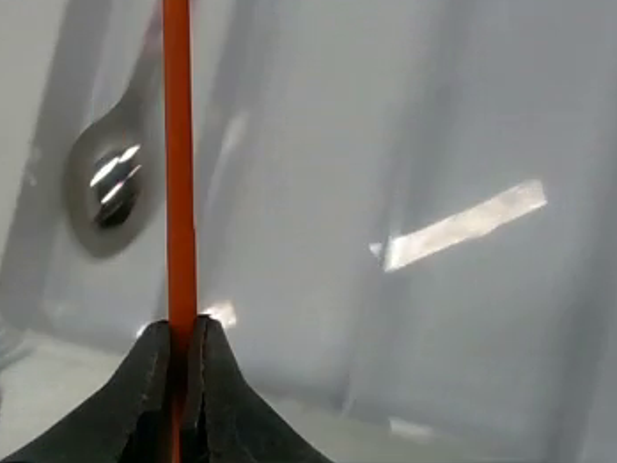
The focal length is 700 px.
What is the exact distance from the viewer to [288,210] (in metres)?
0.303

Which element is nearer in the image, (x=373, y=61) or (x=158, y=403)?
(x=158, y=403)

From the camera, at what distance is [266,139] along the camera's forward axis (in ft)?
1.010

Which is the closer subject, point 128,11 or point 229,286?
point 229,286

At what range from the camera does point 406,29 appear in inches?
12.07

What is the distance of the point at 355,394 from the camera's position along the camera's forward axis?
292 millimetres

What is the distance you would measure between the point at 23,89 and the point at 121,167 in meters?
0.072

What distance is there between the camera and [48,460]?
2.94 inches

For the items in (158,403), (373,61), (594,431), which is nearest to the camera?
(158,403)

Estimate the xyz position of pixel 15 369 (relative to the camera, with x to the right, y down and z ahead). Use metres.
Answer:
(-0.137, 0.065, 0.312)

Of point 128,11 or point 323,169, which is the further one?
point 128,11

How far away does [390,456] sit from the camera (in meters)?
0.288

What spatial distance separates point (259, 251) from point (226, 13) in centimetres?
10.9

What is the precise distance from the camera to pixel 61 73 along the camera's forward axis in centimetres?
32.6

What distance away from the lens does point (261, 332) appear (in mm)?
299

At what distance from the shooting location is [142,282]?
30.8 cm

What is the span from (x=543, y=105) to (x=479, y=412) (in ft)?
0.411

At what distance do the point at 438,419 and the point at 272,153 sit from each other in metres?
0.130

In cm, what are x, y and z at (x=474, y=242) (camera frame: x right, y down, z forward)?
(6.6, 0.4, 29.4)

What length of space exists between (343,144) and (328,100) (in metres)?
0.021

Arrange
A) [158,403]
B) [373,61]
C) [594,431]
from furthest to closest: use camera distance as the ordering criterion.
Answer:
1. [373,61]
2. [594,431]
3. [158,403]

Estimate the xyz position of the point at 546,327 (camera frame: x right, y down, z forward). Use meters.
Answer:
(0.092, 0.038, 0.288)

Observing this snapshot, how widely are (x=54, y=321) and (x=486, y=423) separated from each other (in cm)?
19.2
